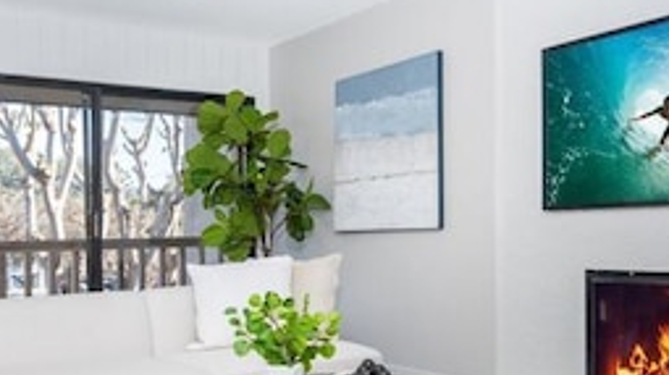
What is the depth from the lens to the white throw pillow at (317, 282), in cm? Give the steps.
Edges: (325, 255), (325, 312)
Actual size parallel to the image plane ≈ 27.8 cm
Size in pixels = 312 - 255 = 57 px
Focal length ≈ 810 px
Distance from the camera = focal length · actual size / size in pixels = 810 · 27.8 / 57 = 395.1 cm
